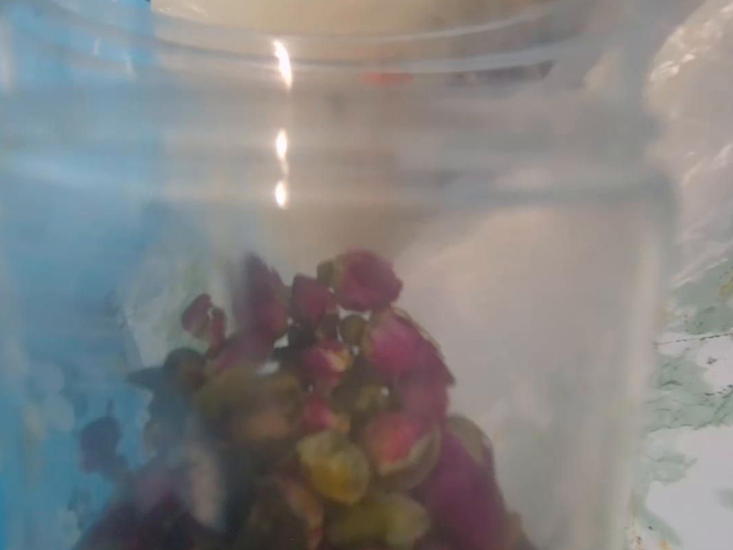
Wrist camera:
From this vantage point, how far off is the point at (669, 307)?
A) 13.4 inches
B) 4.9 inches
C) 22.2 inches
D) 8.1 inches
A
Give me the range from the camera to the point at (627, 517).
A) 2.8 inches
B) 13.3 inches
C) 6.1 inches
B
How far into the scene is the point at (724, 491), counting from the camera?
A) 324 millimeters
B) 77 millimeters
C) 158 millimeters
A
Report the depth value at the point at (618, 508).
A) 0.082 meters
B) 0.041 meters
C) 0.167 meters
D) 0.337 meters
D
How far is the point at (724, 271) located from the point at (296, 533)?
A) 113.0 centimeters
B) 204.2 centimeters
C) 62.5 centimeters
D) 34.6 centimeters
D
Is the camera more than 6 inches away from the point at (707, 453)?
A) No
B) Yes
B
